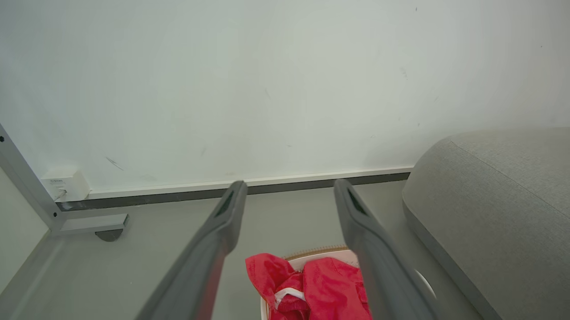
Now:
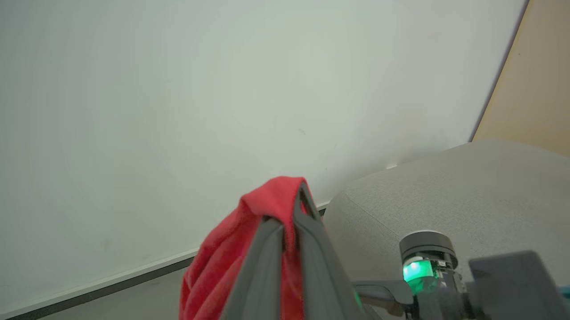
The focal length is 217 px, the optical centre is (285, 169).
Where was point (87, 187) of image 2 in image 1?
[196, 89]
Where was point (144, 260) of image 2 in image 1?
[227, 175]
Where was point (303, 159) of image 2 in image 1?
[397, 105]
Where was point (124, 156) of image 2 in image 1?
[231, 64]
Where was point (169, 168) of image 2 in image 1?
[266, 85]
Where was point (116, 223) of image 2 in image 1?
[212, 131]
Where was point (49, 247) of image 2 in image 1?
[157, 141]
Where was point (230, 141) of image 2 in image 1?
[328, 67]
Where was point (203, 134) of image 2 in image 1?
[305, 54]
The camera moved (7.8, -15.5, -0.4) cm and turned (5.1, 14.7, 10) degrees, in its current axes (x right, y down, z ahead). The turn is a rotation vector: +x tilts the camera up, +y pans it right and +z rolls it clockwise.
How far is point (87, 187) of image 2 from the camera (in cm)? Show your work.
Match in image 1: (196, 89)
Lens distortion: too large to triangulate
Depth by eye ≈ 51.7 cm
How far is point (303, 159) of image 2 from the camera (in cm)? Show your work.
Match in image 1: (397, 105)
Lens distortion: small
Without the rotation = (397, 105) rotated by (-5.1, -14.7, -10) degrees = (323, 118)
Parallax in y = 118 − 159 = -41 px
Pixels from centre = 118 − 169 = -51 px
Depth = (focal length × move down − pixels from centre × move ahead) / parallax = (217 × (-15.5) − (-51) × (-0.4)) / (-41) = (-3363.5 − 20.4) / (-41) = -3383.9 / (-41) = 82.5 cm
